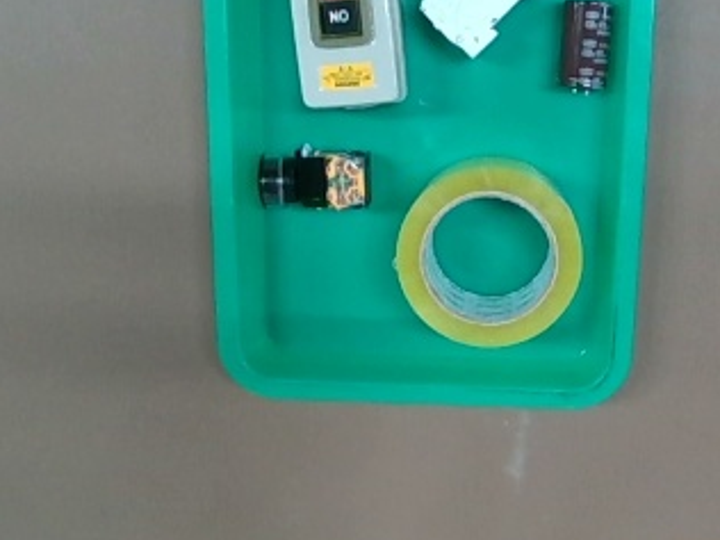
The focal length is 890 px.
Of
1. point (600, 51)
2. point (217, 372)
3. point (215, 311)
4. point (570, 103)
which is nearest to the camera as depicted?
point (600, 51)

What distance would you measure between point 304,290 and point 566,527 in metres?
0.25

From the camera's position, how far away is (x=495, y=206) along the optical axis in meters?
0.56

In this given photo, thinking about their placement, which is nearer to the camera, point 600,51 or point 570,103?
point 600,51

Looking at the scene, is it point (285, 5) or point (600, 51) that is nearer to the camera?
point (600, 51)

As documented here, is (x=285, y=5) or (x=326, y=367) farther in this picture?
(x=326, y=367)

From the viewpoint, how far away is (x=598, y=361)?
556mm

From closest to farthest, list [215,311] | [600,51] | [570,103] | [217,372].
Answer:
1. [600,51]
2. [570,103]
3. [215,311]
4. [217,372]

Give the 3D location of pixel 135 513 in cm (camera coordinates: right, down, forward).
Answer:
(-15.8, 17.3, 65.9)

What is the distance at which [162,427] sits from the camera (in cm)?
63.7

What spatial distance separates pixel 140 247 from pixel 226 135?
0.11m

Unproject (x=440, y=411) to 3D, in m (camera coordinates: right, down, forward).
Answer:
(0.056, 0.096, 0.602)

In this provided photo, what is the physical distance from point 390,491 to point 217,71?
1.001ft

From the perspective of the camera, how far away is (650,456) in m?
0.59

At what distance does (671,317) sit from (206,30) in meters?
0.34

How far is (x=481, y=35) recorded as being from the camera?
0.50 metres

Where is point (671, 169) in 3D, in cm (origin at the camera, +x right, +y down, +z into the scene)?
(19.6, -6.3, 53.6)

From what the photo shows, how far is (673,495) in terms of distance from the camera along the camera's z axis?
23.34 inches

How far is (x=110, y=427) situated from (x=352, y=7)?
340 mm

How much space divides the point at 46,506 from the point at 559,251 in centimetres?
41.4

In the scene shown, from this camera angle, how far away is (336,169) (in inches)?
21.30

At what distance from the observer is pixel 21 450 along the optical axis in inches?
25.91

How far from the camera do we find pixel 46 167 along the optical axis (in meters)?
0.60
